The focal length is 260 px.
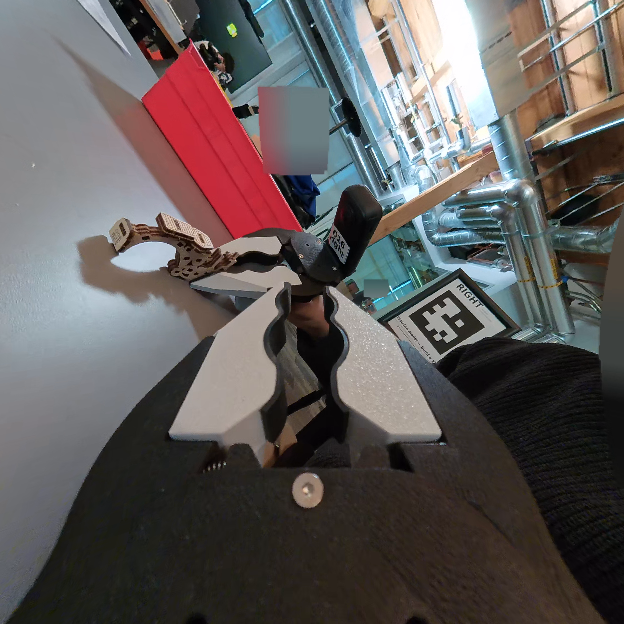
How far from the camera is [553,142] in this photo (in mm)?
2273

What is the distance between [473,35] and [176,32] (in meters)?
2.41

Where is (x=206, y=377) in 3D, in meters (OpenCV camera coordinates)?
(-0.032, 0.020, 0.079)

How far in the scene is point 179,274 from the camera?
0.692 ft

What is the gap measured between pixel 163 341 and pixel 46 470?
0.275ft

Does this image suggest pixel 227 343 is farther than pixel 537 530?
Yes

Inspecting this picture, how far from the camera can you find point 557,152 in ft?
8.56

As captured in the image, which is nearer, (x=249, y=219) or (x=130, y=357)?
(x=130, y=357)

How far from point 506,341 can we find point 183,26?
4136mm

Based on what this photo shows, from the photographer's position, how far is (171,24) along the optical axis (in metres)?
2.22

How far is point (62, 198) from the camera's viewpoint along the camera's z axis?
14.7 centimetres

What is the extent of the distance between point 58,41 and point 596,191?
3.84 meters

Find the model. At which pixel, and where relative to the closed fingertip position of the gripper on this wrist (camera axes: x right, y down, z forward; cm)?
[175,241], offset (-9.5, -3.5, 3.0)

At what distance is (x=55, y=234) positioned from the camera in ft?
0.43

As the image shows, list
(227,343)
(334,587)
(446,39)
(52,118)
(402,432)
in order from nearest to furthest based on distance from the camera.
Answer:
(334,587) < (402,432) < (227,343) < (52,118) < (446,39)

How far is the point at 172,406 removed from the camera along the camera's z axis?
0.229ft

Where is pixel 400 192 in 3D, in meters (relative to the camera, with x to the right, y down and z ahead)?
(1.433, -1.945, 4.253)

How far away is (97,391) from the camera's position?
4.31 inches
